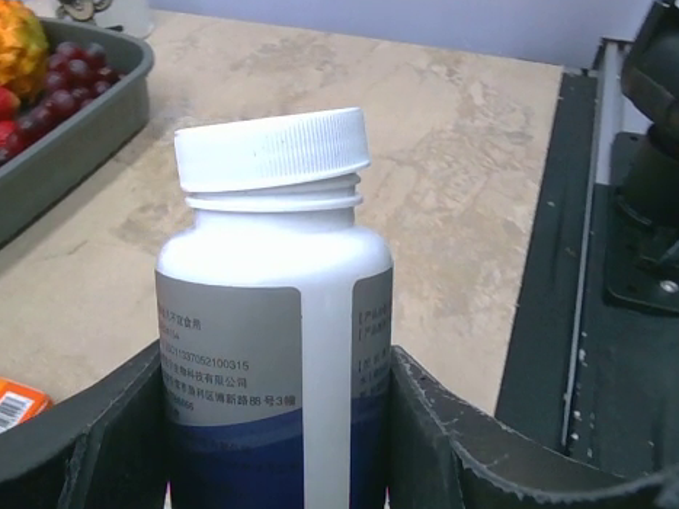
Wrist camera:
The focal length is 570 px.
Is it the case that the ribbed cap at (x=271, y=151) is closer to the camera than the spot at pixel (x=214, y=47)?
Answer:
yes
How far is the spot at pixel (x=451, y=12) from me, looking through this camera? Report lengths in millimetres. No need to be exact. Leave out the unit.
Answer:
662
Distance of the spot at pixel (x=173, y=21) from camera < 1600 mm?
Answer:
yes
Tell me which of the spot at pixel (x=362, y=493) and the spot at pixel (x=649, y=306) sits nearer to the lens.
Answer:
spot at pixel (x=362, y=493)
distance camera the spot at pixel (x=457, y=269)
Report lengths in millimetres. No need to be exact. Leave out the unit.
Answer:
399
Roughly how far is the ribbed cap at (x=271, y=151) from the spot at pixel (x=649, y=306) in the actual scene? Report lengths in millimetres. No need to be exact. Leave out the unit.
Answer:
335
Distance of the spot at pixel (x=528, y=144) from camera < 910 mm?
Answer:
yes
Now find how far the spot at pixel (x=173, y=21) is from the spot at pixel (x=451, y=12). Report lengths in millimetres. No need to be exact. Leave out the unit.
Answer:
339
